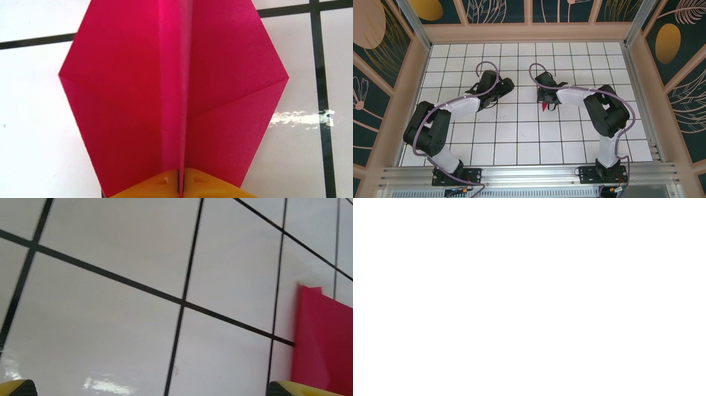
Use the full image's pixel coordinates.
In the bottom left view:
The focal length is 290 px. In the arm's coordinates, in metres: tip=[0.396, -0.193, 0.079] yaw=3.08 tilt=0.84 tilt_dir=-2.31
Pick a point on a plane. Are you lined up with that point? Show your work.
Plane: at (338, 346)
Going straight down, the gripper lands at: (76, 372)
Error right in the picture ≈ 0.256 m
Error up in the picture ≈ 0.008 m
Picture right, in the arm's axes = (cos(yaw), sin(yaw)) = (cos(3.08), sin(3.08)) = (-0.998, 0.062)
Picture up, in the arm's axes = (-sin(yaw), cos(yaw)) = (-0.062, -0.998)
Move = error right · picture right + error up · picture up = 0.256 · (-0.998, 0.062) + 0.008 · (-0.062, -0.998) = (-0.256, 0.008) m
Goal = tip + move = (0.396, -0.193) + (-0.256, 0.008) = (0.140, -0.185) m
Length of the move = √((-0.256)² + 0.008²) = 0.256 m
Lined up (within 0.02 m)? 0.256 ≥ 0.02, so no
